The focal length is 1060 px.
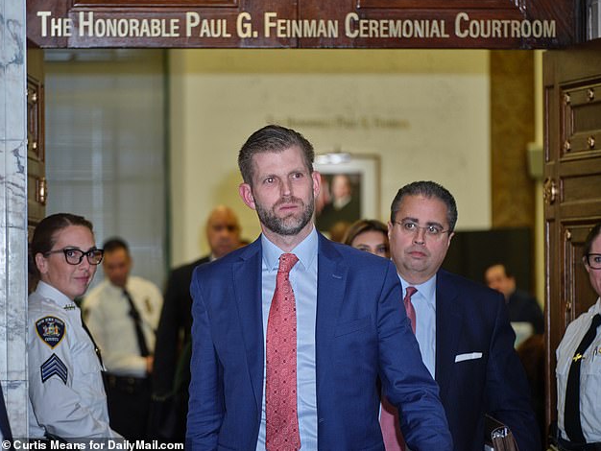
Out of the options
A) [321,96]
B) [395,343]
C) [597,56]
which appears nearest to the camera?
[395,343]

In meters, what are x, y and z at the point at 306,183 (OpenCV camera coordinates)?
(0.02, -0.14, 3.56)

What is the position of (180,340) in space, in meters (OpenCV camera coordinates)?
(-1.05, 1.01, 9.35)

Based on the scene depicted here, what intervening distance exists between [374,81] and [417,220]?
7.46 m

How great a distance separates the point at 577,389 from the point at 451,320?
64cm

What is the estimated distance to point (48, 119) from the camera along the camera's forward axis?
11892mm

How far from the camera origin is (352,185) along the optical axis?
468 inches

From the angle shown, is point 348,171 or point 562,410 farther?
point 348,171

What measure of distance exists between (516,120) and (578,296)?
6815 mm

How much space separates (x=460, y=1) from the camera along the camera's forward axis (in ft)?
17.5

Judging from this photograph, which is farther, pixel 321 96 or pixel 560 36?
pixel 321 96

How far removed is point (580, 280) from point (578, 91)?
98 centimetres

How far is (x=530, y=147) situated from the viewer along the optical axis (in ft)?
38.9

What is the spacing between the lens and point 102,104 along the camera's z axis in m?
12.0

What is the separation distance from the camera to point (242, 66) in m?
11.8

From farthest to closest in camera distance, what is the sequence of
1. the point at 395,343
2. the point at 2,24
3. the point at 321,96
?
the point at 321,96 > the point at 2,24 > the point at 395,343

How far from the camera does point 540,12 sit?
5.37 metres

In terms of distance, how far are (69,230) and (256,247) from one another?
1579mm

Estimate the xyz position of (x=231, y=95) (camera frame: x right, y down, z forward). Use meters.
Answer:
(-0.76, -1.45, 11.80)

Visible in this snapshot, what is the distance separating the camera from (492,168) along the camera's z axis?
12005mm

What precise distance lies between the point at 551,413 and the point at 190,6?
275 centimetres

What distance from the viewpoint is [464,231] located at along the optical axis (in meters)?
11.4

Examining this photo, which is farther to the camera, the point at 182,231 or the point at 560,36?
the point at 182,231
